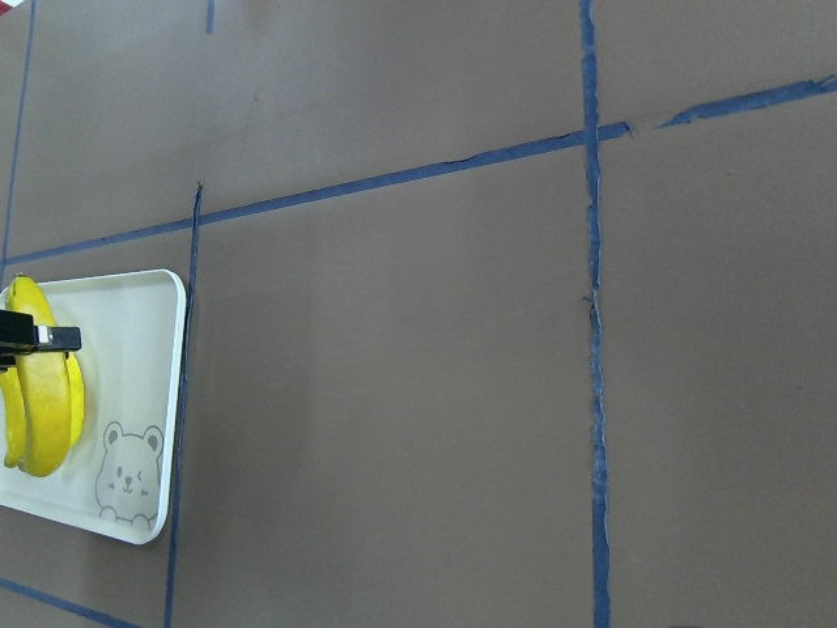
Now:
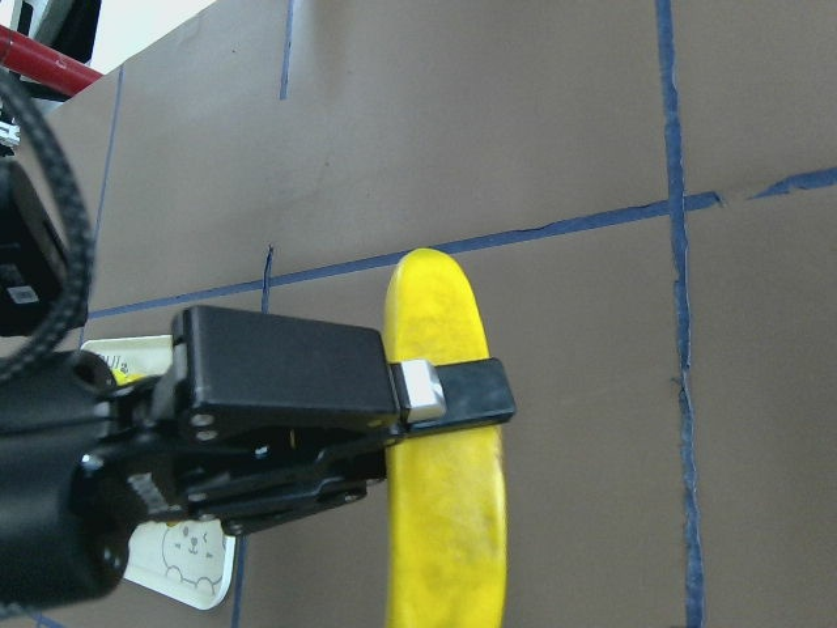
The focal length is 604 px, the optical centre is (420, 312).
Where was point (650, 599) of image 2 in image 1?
[561, 497]
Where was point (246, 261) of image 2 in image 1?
[174, 199]
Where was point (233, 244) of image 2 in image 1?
[160, 182]
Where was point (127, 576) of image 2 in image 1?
[60, 519]
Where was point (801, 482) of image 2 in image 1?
[692, 384]
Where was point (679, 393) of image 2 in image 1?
[589, 310]
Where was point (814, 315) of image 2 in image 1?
[708, 234]
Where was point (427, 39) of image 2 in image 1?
out of view
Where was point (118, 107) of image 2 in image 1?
[32, 42]
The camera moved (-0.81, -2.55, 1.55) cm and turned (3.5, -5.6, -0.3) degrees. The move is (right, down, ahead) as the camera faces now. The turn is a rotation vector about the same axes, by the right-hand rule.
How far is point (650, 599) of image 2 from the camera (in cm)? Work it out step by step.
Match in image 1: (561, 497)
Lens distortion: small
Corrected for the turn = (561, 497) rotated by (-3.5, 5.6, 0.3) degrees = (628, 545)
Parallax in y = 545 - 599 = -54 px
Pixels from centre = 545 - 312 = 233 px
Depth = (focal length * move down - pixels from centre * move ahead) / parallax = (604 * (-2.55) - 233 * 1.55) / (-54) = (-1540.2 - 361.15) / (-54) = -1901.35 / (-54) = 35.2 cm
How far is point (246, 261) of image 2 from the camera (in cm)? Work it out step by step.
Match in image 1: (174, 199)
Lens distortion: small
Corrected for the turn = (174, 199) rotated by (-3.5, 5.6, 0.3) degrees = (243, 239)
Parallax in y = 239 - 261 = -22 px
Pixels from centre = 239 - 312 = -73 px
Depth = (focal length * move down - pixels from centre * move ahead) / parallax = (604 * (-2.55) - (-73) * 1.55) / (-22) = (-1540.2 - (-113.15)) / (-22) = -1427.05 / (-22) = 64.9 cm
